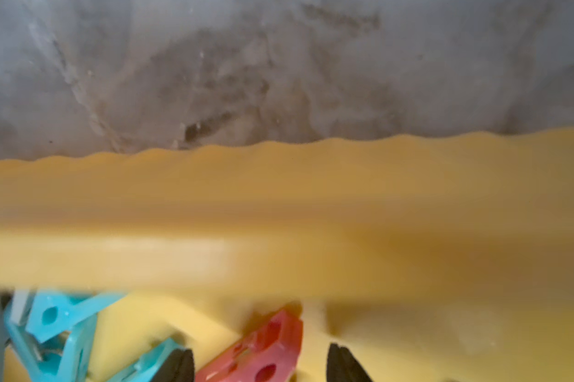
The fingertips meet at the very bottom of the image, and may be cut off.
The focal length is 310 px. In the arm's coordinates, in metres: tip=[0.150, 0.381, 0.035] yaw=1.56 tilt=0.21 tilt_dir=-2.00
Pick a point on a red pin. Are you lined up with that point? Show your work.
Red pin: pixel (257, 372)
Going straight down, the gripper lands at: (264, 363)
Offset right in the picture ≈ -0.002 m
Offset up in the picture ≈ -0.003 m
Picture right, in the arm's axes = (cos(yaw), sin(yaw)) = (cos(1.56), sin(1.56)) = (0.011, 1.000)
Picture up, in the arm's axes = (-sin(yaw), cos(yaw)) = (-1.000, 0.011)
Move = offset right × picture right + offset up × picture up = -0.002 × (0.011, 1.000) + (-0.003) × (-1.000, 0.011) = (0.003, -0.002) m
Goal = tip + move = (0.150, 0.381) + (0.003, -0.002) = (0.153, 0.379) m
Length of the move = √(0.003² + (-0.002)²) = 0.004 m
Lined up (within 0.02 m)? 0.004 < 0.02, so yes
